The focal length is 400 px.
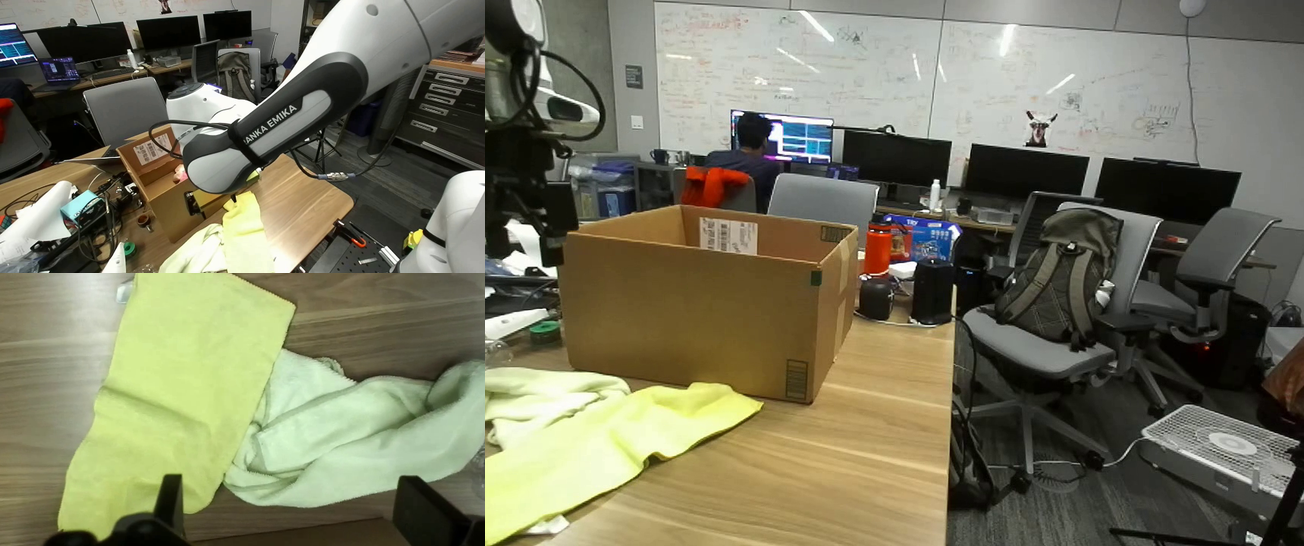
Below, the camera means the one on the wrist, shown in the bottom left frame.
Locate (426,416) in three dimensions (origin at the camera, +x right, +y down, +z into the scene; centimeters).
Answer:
(17.8, 0.7, 40.0)

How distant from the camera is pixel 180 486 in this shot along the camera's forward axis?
14.2 centimetres

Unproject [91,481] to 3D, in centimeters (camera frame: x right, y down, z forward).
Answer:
(-16.9, 8.1, 43.2)

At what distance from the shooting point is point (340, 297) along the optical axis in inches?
15.92

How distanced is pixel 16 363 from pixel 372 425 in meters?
0.382

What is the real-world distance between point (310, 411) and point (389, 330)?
0.111 meters

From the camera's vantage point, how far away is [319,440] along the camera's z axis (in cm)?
42.2

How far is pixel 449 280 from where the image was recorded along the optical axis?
403mm

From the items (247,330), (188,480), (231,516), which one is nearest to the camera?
(247,330)

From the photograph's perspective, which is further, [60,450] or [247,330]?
[60,450]

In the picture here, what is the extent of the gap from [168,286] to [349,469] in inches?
10.32

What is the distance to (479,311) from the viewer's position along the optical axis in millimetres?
410

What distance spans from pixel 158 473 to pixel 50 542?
33.0 cm

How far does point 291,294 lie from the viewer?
40.3cm

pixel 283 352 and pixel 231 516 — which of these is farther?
pixel 231 516

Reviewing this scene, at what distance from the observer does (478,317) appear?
411 millimetres

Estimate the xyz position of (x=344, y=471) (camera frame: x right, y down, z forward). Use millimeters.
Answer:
(107, 66, 426)

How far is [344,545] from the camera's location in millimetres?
424

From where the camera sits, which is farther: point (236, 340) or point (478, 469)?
point (478, 469)

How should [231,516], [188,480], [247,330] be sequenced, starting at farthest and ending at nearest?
[231,516] → [188,480] → [247,330]

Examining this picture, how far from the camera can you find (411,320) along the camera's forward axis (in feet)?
1.347

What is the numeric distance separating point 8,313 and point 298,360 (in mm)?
302

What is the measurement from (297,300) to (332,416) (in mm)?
121
